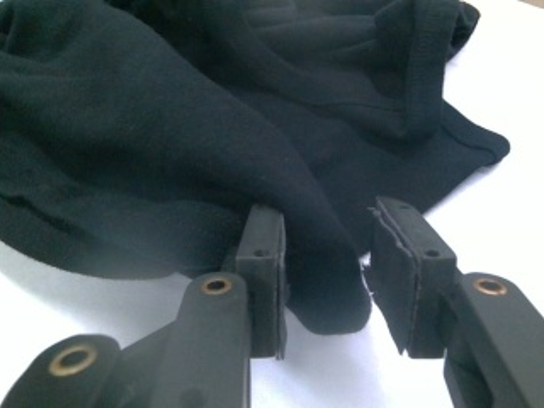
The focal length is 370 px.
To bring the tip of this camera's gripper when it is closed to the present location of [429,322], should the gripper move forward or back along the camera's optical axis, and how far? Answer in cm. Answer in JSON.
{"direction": "back", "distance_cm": 3.8}

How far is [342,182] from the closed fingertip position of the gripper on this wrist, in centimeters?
7.8

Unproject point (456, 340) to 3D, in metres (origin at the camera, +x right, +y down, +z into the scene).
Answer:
(0.034, 0.025, 0.066)

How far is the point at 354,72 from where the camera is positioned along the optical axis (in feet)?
0.723

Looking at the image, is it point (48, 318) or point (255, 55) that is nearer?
point (48, 318)

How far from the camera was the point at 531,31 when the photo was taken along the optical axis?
30.6 centimetres

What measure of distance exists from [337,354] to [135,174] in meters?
0.101

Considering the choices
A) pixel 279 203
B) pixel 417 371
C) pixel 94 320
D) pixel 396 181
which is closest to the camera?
pixel 279 203

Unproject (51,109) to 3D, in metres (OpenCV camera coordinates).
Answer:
(-0.091, -0.039, 0.159)

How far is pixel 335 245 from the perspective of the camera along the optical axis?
0.096 m

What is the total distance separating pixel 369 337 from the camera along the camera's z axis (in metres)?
0.143

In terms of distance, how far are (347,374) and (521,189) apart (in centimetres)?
13.0

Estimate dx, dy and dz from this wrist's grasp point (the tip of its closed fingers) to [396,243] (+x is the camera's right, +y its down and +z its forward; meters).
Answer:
(0.012, 0.003, -0.030)

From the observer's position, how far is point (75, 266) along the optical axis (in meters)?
0.134

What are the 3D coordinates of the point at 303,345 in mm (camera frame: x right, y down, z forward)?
(12, 55, 143)

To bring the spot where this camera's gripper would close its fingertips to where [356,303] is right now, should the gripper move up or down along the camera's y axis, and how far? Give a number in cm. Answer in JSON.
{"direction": "down", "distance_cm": 2.1}

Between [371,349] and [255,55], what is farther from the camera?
[255,55]

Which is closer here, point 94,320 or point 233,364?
point 233,364

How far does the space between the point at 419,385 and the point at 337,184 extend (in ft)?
0.313

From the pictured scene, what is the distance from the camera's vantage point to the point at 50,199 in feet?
0.477

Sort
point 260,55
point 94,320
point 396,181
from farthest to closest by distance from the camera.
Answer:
1. point 260,55
2. point 396,181
3. point 94,320

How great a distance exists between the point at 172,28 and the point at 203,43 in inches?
0.87

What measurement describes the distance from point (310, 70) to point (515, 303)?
0.188 metres

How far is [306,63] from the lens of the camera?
22.4 cm

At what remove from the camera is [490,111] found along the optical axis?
217mm

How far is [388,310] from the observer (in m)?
0.088

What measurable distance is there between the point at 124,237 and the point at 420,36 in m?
0.166
